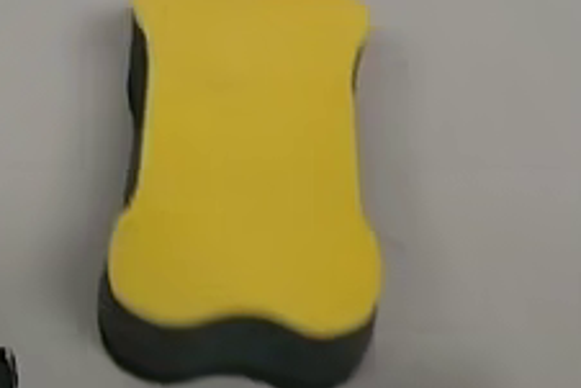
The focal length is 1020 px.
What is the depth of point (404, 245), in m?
0.147
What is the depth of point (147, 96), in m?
0.133
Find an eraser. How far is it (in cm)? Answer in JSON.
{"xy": [245, 178], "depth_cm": 12.9}
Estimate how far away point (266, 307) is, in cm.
12.2
